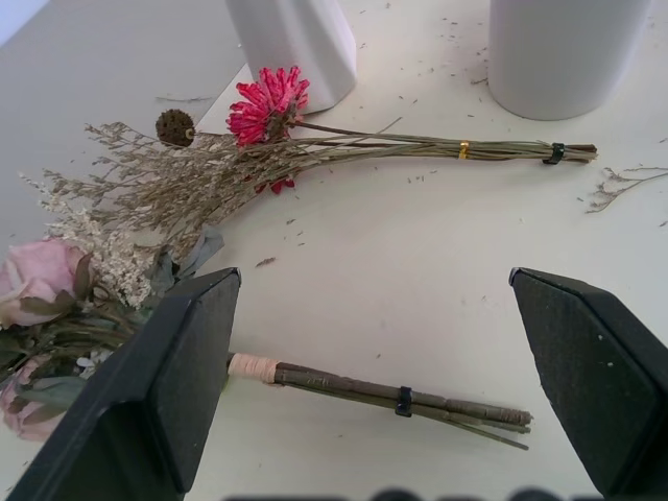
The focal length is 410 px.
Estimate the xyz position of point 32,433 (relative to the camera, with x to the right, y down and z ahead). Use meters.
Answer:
(-0.149, 0.090, 0.201)

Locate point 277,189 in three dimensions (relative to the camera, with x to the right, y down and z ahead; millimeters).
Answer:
(-37, -40, 268)

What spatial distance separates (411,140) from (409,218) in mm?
45

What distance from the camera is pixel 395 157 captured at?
259 mm

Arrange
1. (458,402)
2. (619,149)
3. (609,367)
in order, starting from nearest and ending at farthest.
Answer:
(609,367)
(458,402)
(619,149)

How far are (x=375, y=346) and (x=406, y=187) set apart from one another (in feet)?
0.319

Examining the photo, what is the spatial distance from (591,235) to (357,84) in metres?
0.186

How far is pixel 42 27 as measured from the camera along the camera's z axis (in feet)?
1.630

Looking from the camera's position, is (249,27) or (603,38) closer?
(603,38)

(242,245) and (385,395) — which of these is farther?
(242,245)

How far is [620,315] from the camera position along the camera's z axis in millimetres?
71

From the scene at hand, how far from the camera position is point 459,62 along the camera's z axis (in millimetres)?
280

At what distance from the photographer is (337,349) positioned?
21.1 cm

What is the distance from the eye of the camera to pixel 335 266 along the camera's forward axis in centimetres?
23.5

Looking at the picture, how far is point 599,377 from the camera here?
69mm

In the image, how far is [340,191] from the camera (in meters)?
0.258

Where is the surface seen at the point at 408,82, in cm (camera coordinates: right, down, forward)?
(5.2, -11.7, 28.5)

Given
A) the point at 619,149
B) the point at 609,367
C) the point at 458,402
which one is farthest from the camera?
the point at 619,149

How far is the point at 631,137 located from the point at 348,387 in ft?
0.659

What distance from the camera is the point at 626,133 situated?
0.728 ft

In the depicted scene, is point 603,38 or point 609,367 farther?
point 603,38

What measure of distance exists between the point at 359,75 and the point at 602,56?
0.511 feet

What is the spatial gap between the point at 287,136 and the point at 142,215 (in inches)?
4.08
